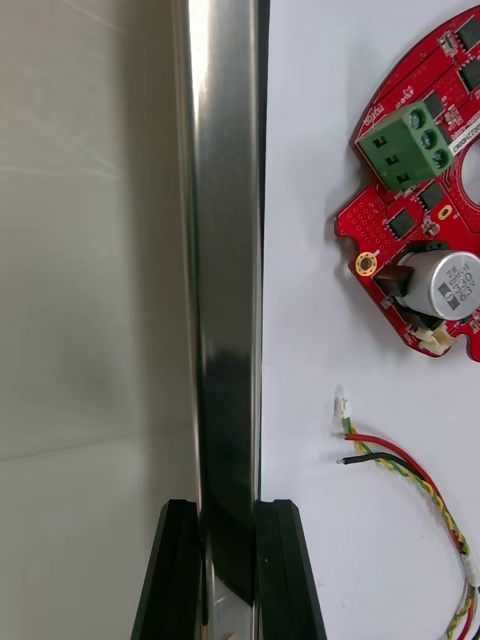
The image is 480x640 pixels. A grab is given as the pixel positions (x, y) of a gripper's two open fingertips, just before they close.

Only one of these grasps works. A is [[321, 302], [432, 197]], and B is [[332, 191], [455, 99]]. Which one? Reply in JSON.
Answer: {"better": "B", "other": "slips"}

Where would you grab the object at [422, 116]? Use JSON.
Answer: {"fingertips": [[351, 189], [444, 112]]}

